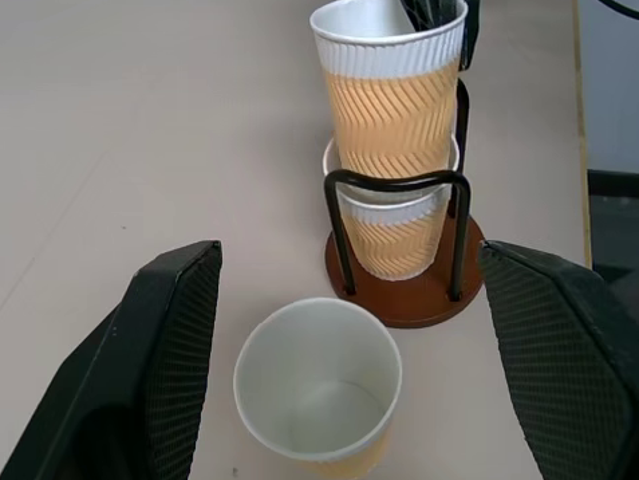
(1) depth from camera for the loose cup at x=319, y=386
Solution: 0.312 metres
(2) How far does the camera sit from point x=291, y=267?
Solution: 0.366 metres
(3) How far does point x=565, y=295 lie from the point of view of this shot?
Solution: 0.075 metres
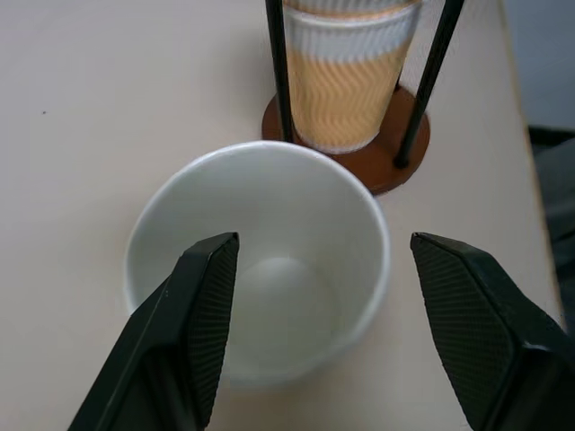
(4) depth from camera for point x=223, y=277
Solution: 0.087 metres
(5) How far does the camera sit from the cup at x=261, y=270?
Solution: 0.186 metres
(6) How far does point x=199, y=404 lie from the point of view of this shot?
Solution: 0.068 metres
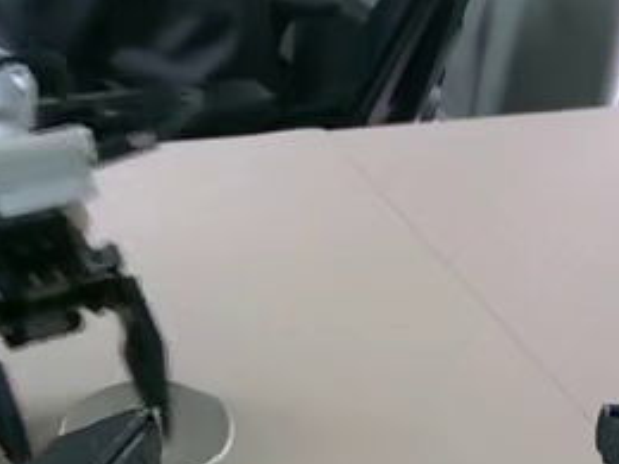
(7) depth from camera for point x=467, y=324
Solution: 0.606 metres
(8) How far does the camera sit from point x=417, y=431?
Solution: 0.507 metres
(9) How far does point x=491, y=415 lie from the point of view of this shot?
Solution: 0.522 metres
